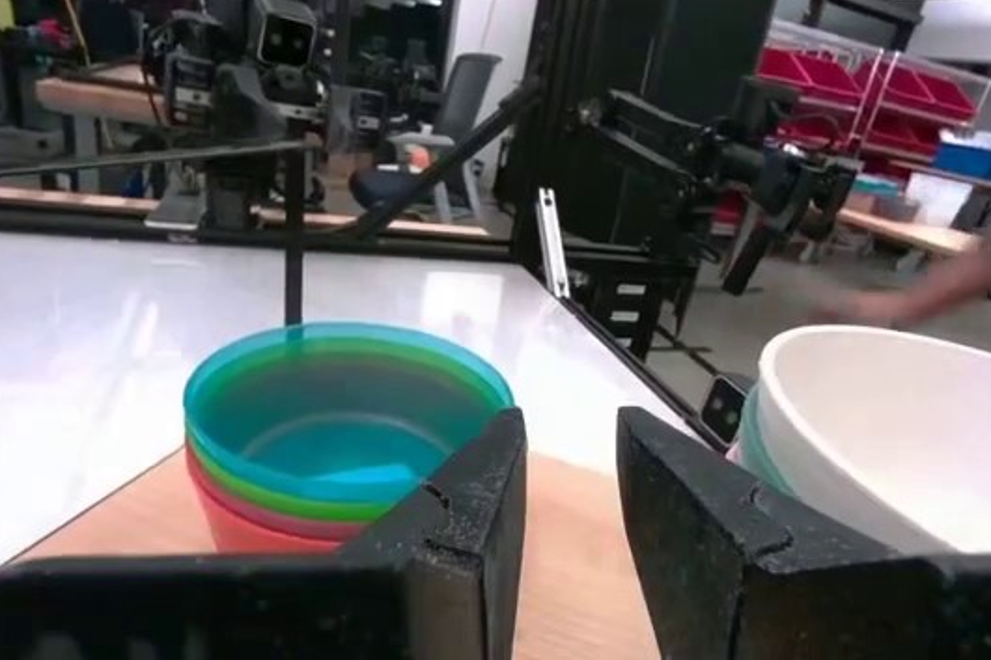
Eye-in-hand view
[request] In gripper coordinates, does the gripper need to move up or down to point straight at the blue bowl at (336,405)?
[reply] down
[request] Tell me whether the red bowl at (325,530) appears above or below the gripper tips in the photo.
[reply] below
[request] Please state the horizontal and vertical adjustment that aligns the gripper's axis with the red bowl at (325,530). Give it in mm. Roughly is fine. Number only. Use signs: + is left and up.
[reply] (62, -52)
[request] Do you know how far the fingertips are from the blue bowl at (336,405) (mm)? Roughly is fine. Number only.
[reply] 154
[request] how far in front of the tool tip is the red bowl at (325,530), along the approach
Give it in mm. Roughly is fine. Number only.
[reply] 39
